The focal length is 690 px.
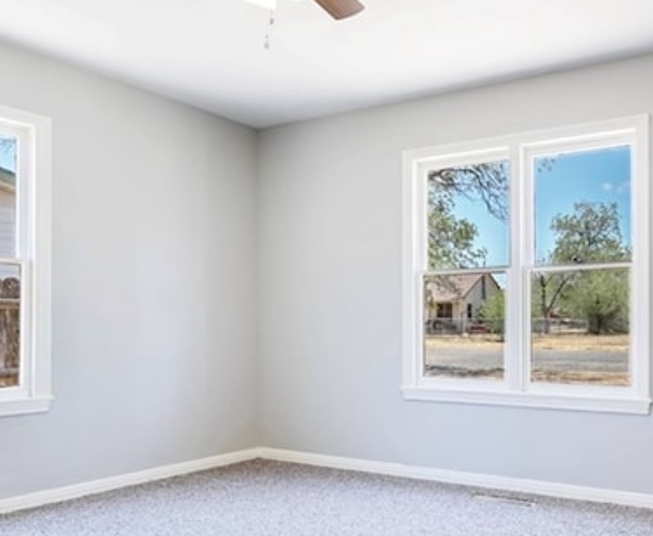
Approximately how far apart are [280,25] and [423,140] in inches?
59.2

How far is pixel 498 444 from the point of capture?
447 centimetres

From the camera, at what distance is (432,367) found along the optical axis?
16.1 feet

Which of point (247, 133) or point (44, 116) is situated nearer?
point (44, 116)

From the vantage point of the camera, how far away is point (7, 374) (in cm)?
419

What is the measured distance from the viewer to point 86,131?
462 cm

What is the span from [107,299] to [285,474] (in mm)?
1747

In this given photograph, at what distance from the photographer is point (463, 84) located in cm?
470

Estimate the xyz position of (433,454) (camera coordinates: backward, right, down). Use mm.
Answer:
(-4735, 759, 1317)

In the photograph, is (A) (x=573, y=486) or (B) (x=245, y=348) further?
(B) (x=245, y=348)

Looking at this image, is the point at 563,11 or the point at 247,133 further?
the point at 247,133

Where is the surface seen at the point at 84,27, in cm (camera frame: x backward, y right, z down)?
(-397, -131, -131)

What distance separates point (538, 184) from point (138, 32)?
2.62 meters

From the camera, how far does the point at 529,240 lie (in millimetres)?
4540

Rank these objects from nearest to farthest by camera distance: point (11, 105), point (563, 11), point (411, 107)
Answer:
point (563, 11)
point (11, 105)
point (411, 107)

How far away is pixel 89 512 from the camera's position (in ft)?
13.0

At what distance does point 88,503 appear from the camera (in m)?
4.17

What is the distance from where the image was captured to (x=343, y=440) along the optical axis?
204 inches

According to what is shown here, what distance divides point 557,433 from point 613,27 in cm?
241

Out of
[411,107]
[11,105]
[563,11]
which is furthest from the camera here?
[411,107]

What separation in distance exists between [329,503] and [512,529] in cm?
114

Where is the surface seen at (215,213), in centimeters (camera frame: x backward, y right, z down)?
(-546, -85, -41)

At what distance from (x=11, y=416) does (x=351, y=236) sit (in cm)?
259
